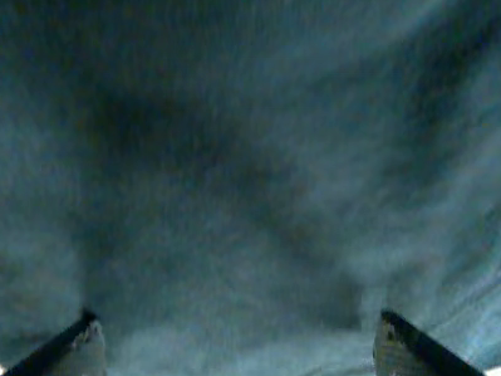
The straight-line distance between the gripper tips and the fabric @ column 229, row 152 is 0.043 meters.
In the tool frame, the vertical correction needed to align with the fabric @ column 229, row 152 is 0.043 meters up.
